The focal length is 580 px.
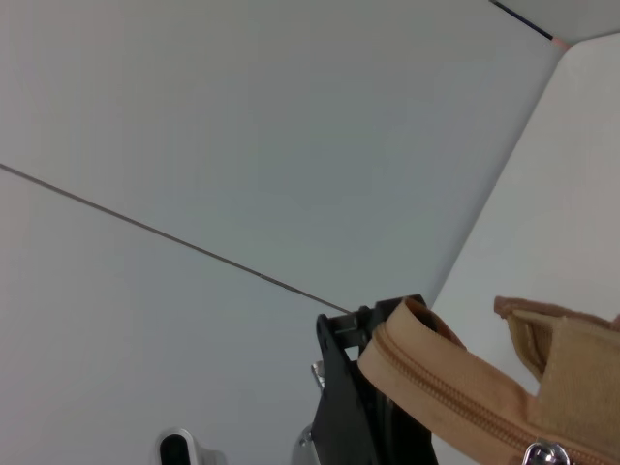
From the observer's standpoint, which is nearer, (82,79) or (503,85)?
(82,79)

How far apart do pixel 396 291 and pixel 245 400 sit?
223mm

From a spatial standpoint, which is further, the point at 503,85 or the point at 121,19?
the point at 503,85

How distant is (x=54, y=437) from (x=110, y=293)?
172 mm

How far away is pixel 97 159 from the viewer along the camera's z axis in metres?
0.621

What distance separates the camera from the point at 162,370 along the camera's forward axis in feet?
2.191

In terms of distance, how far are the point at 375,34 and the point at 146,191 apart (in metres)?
0.307

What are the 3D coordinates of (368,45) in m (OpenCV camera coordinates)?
(0.058, -0.212, 0.661)

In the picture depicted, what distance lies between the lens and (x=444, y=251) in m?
0.723

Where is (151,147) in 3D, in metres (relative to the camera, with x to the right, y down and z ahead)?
(-0.176, -0.092, 0.630)

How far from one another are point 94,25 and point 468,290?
1.598 ft

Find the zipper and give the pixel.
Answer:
(455, 399)

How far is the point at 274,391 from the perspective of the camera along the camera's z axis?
70.2 centimetres

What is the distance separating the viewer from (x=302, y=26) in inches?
25.35

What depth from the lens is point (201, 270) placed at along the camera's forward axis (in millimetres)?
661

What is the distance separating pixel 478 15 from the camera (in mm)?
679

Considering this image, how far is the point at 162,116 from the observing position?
0.628 meters
